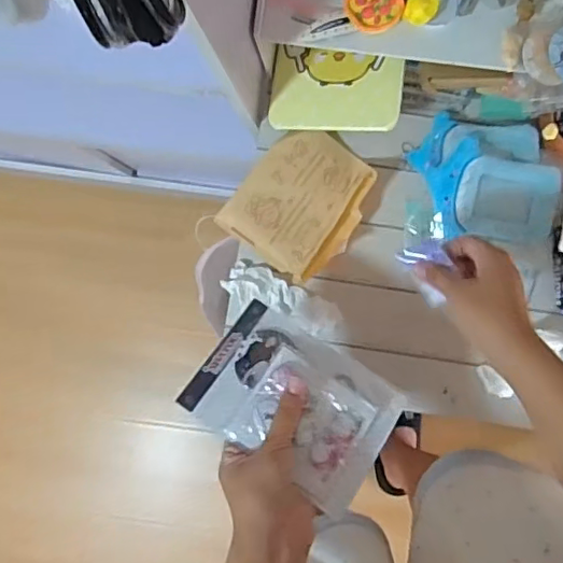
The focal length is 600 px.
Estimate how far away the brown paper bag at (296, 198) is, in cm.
67.0
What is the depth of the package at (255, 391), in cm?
53.3
